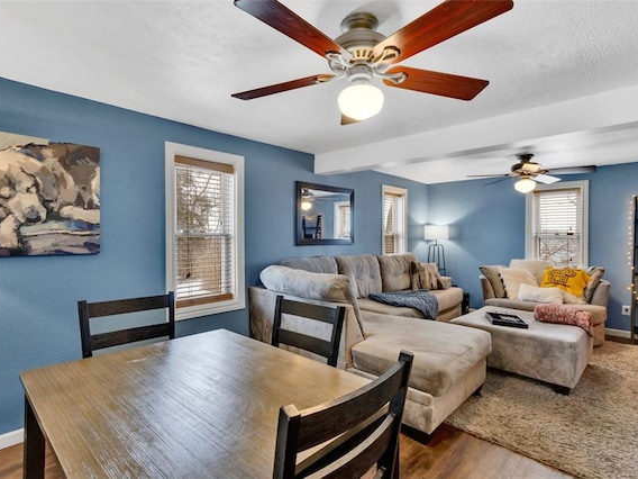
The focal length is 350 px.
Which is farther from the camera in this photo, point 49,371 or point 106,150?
point 106,150

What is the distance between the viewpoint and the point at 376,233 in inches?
216

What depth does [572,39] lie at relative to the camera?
5.88 feet

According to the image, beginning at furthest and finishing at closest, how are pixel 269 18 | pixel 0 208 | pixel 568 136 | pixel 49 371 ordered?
pixel 568 136 → pixel 0 208 → pixel 49 371 → pixel 269 18

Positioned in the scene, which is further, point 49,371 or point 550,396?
point 550,396

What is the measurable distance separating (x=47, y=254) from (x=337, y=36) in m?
2.36

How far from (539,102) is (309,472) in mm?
2944

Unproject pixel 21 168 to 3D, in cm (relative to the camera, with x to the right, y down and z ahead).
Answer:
(-194, -47, 232)

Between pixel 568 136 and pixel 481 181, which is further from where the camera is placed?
pixel 481 181

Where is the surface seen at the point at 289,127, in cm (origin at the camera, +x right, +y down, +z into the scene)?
(-28, -105, 328)

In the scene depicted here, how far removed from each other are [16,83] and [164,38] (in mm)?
1296

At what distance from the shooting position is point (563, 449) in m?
2.17

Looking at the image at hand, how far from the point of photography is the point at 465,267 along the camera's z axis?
630 cm

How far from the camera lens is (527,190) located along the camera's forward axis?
4.38 m

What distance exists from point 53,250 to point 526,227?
6.02 meters

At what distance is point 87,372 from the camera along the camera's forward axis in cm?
149

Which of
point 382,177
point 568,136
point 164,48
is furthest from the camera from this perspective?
point 382,177

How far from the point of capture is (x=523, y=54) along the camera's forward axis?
1.95m

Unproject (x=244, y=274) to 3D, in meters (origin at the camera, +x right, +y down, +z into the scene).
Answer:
(-0.77, 0.37, 3.62)

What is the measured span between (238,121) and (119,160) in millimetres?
1013

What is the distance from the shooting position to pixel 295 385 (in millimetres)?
1349

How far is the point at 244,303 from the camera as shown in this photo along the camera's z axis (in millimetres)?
3613

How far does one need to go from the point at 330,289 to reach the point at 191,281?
143 centimetres
